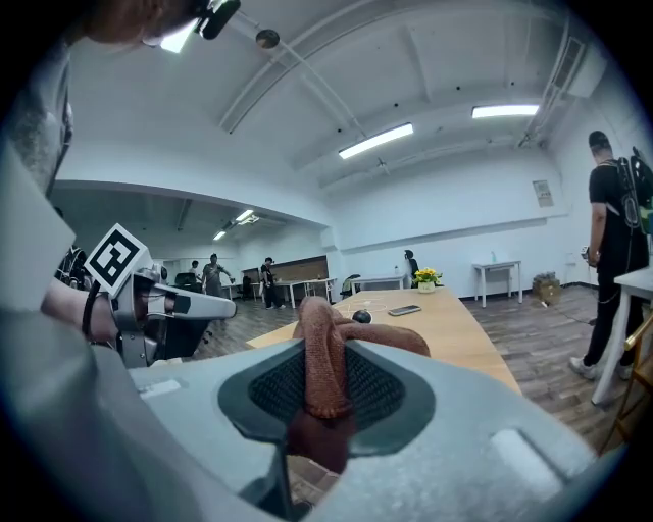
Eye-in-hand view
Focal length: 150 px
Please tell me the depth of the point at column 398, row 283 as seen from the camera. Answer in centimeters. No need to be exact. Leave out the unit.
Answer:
327
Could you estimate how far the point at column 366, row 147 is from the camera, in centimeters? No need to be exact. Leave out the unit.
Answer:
205
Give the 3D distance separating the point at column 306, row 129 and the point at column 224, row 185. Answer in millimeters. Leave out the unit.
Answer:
1702
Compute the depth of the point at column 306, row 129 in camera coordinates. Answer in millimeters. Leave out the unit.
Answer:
2220
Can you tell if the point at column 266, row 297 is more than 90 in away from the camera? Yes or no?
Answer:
Yes
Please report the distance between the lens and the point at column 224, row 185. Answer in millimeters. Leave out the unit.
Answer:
1822
